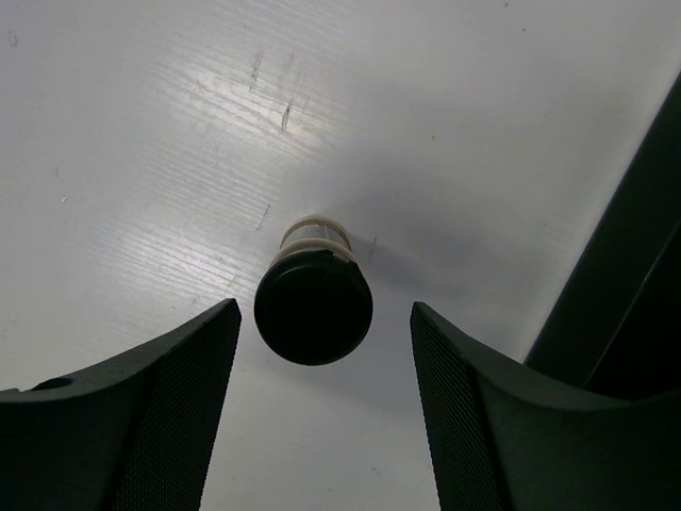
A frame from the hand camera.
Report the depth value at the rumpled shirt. I can't tell, because I don't see any rumpled shirt.
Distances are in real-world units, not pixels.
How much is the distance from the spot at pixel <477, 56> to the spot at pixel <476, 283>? 0.124 metres
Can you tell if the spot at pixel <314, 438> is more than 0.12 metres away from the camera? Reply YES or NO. YES
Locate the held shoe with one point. I can't tell, because I don't see any held shoe.
